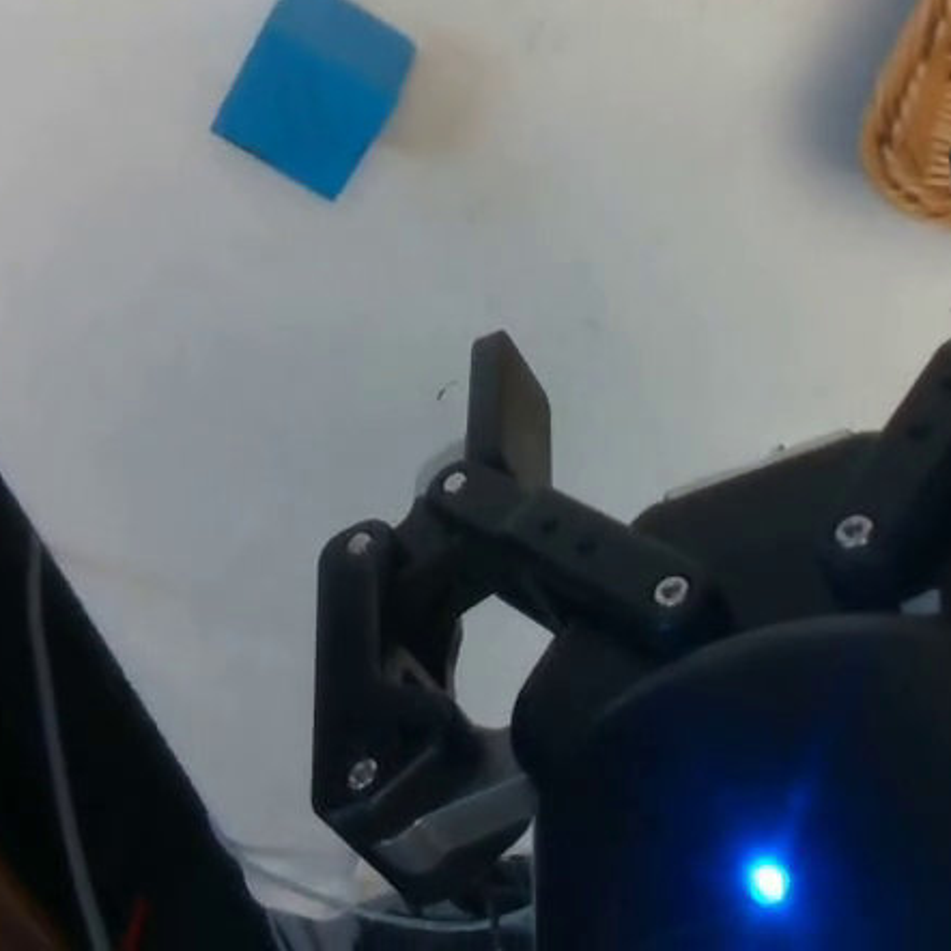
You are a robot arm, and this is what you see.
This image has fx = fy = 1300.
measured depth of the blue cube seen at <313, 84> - 44.7 cm
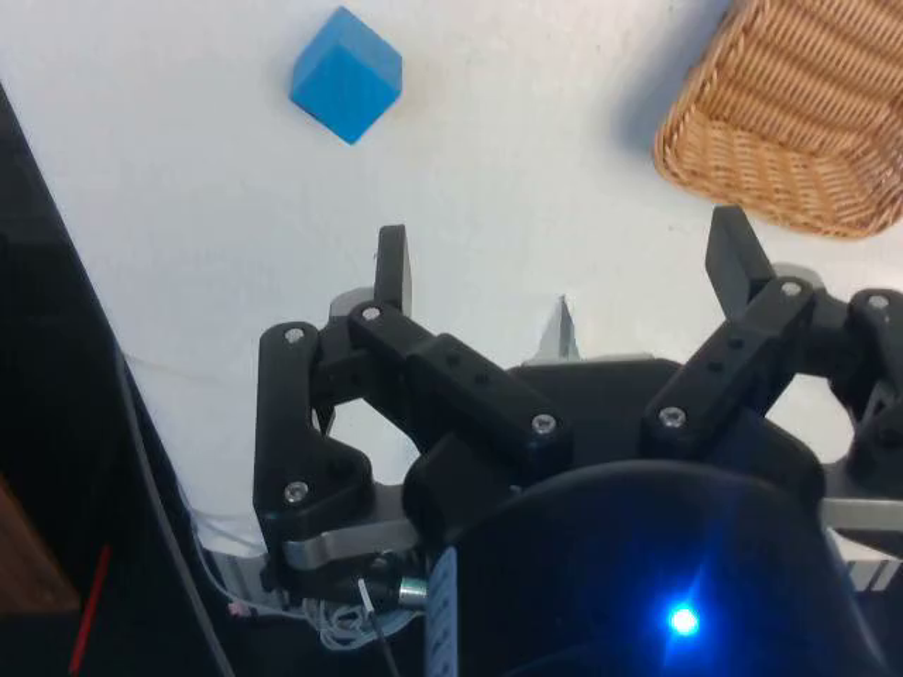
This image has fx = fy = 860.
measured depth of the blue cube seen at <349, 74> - 50.9 cm
